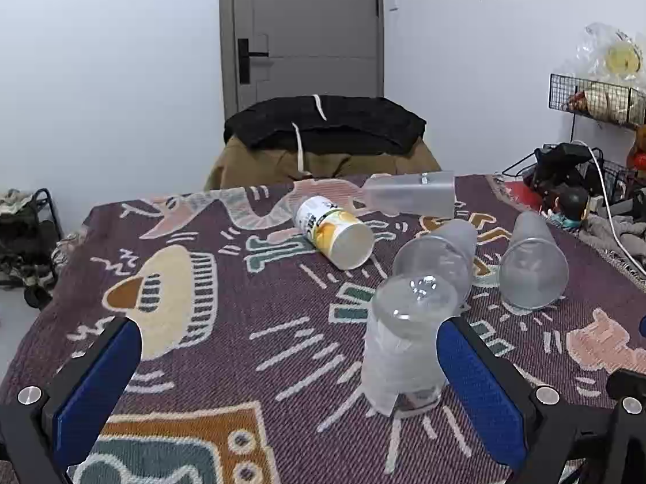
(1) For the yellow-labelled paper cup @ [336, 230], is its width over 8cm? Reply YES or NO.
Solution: NO
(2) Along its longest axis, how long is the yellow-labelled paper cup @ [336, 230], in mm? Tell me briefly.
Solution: Along its longest axis, the yellow-labelled paper cup @ [336, 230] measures 118mm.
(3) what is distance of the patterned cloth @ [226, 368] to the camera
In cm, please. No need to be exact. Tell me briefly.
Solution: The camera sees the patterned cloth @ [226, 368] at a depth of 29cm.
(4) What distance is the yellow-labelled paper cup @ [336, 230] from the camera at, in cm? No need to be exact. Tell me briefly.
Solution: The yellow-labelled paper cup @ [336, 230] appears at a camera distance of 42cm.
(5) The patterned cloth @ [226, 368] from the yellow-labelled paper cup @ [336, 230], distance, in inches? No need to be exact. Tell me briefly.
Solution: Measured point to point, the patterned cloth @ [226, 368] and the yellow-labelled paper cup @ [336, 230] are 8in apart.
